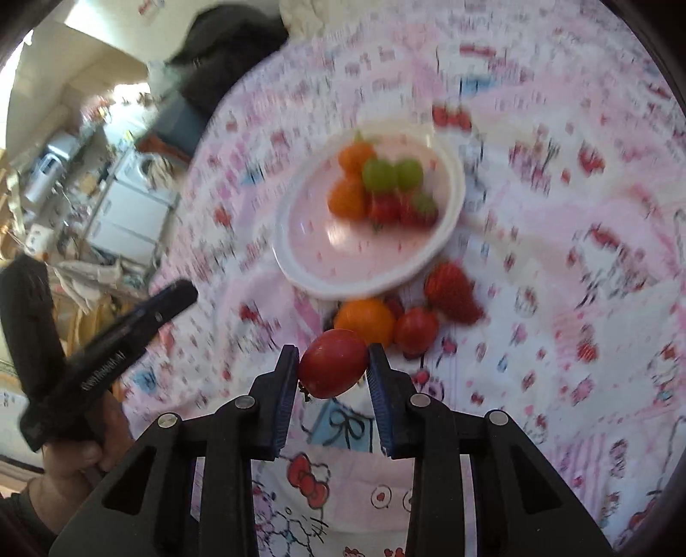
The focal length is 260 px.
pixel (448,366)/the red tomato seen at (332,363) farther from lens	pixel (448,366)
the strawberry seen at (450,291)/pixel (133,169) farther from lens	pixel (133,169)
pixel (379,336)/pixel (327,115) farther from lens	pixel (327,115)
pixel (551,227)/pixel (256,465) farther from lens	pixel (256,465)
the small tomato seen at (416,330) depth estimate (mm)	163
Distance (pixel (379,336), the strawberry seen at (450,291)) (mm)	56
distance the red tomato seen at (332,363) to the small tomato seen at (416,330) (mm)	76
